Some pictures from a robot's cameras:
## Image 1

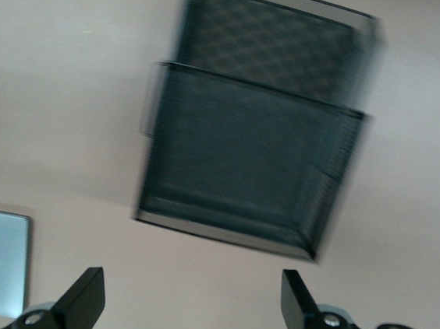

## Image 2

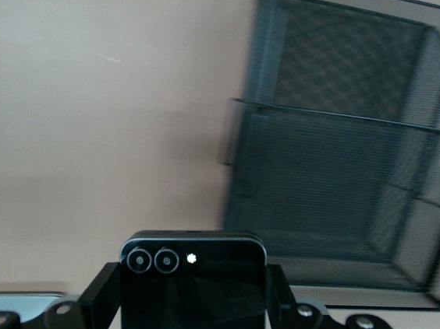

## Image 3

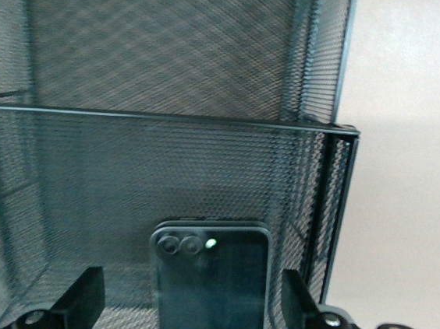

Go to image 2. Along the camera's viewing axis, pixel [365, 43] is 405 mm out.
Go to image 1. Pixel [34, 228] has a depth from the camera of 544 mm.
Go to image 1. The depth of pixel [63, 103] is 497 mm.
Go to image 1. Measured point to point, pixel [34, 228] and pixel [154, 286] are 246 mm apart.
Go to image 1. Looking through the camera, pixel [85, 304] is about 126 mm away.
